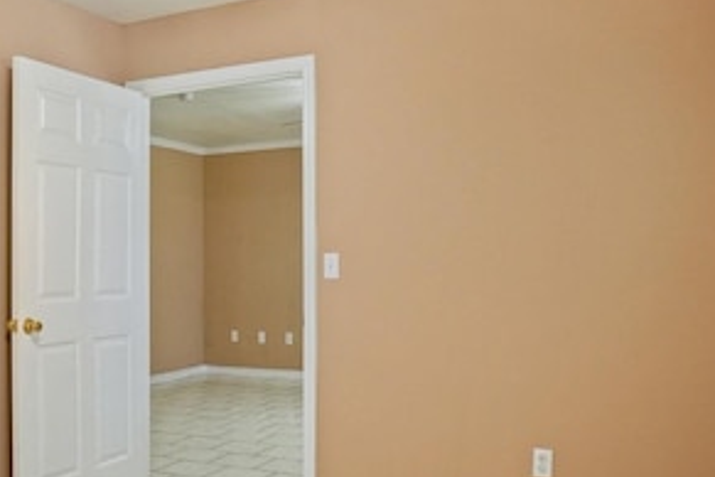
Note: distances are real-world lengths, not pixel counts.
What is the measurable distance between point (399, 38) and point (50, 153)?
5.13 feet

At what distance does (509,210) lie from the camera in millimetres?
3387

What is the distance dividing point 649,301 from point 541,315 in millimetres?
369

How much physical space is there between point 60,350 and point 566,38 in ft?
7.87

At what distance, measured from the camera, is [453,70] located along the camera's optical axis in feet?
11.4

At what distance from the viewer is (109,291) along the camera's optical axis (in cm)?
368

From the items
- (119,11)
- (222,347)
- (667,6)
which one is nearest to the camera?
(667,6)

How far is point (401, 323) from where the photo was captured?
352cm

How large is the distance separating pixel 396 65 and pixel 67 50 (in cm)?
153

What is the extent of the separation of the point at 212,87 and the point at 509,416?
204 centimetres

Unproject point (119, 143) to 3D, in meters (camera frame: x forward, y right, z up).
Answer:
(3.78, -1.14, 0.46)

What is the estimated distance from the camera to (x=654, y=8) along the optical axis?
3259 millimetres

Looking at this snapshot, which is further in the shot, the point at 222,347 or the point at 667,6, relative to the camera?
the point at 222,347

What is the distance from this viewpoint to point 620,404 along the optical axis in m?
3.24

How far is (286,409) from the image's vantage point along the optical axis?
258 inches

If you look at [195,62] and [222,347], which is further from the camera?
[222,347]

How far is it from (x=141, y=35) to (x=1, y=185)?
4.03ft

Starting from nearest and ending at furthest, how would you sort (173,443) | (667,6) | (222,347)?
(667,6)
(173,443)
(222,347)

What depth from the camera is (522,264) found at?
3366mm

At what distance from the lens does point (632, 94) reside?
327 centimetres

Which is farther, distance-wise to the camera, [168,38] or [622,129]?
[168,38]

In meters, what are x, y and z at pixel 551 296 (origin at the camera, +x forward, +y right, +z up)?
(3.33, 0.72, -0.23)

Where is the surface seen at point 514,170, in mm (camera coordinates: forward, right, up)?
(3387, 586, 259)
